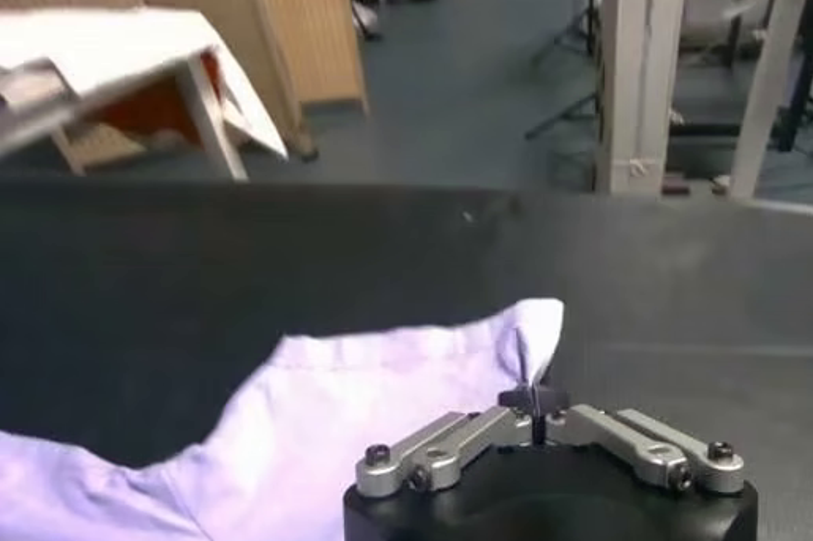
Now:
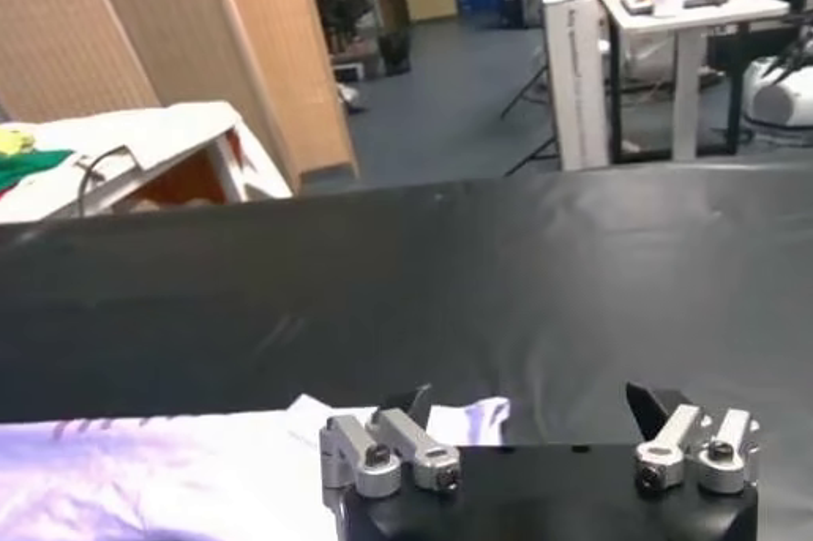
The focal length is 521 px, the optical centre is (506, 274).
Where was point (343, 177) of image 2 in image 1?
[351, 113]
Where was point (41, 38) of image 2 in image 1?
out of view
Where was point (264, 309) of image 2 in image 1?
[134, 431]
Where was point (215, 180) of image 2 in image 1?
[186, 112]
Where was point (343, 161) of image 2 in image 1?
[352, 96]
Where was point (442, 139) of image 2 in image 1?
[465, 81]
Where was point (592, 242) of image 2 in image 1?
[746, 369]
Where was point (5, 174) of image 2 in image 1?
out of view
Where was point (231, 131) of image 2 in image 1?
[208, 54]
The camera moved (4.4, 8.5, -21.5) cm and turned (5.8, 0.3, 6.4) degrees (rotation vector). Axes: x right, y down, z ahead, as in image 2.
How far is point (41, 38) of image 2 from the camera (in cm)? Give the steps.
Match in image 1: out of view, so can't triangulate
Depth by eye ≈ 194.8 cm
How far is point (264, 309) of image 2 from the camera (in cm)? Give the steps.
Match in image 1: (134, 431)
Lens distortion: small
Corrected for the turn = (134, 431) rotated by (-5.8, -0.3, -6.4) degrees = (138, 534)
Parallax in y = 534 − 309 = 225 px
Pixels from centre = 534 − 274 = 260 px
Depth = (focal length × move down − pixels from centre × move ahead) ÷ parallax = (521 × 8.5 − 260 × (-21.5)) ÷ 225 = (4428.5 − (-5590)) ÷ 225 = 10018.5 ÷ 225 = 44.5 cm
